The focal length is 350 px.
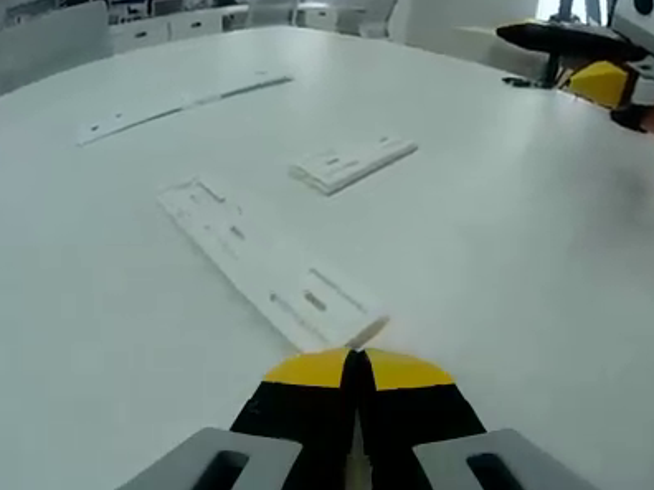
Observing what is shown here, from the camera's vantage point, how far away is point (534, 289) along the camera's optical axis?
15.8cm

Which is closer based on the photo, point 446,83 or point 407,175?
point 407,175

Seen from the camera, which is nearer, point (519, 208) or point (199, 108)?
point (519, 208)

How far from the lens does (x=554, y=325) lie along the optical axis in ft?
0.456

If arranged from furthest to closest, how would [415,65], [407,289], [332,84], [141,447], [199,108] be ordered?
[415,65], [332,84], [199,108], [407,289], [141,447]

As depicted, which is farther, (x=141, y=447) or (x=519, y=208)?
(x=519, y=208)

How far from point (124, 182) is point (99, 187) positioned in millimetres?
25

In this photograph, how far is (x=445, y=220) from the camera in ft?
0.684

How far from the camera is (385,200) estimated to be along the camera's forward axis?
226 millimetres

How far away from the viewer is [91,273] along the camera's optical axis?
17.0cm

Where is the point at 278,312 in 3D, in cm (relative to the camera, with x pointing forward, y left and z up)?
(15.4, 2.2, -3.0)

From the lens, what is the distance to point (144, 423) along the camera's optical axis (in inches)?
4.24

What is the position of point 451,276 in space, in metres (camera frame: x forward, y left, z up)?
(0.170, -0.063, -0.017)

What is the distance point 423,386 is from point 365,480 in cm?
4.0

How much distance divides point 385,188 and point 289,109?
205 mm

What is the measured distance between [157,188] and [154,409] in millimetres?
178

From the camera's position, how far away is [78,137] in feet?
1.144

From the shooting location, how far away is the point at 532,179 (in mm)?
253

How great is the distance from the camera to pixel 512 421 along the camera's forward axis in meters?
0.106

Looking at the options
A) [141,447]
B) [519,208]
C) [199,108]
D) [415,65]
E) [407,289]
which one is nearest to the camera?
[141,447]

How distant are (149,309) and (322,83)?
43.9 cm

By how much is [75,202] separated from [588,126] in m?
0.630

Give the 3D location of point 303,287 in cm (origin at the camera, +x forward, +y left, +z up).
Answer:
(16.7, 1.1, -2.1)
